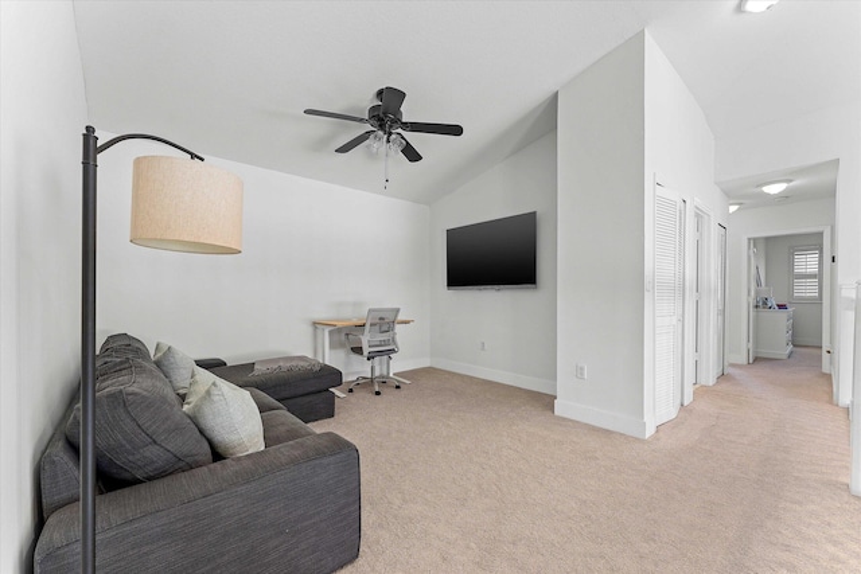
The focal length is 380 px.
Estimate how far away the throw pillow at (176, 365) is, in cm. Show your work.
Opposite edges: (156, 342), (189, 387)
True size ≈ 35.8 cm
Apparent size = √((189 - 156)² + (387 - 342)²) = 56 px
Distance from the camera = focal length × true size / apparent size = 380 × 35.8 / 56 = 242.9 cm
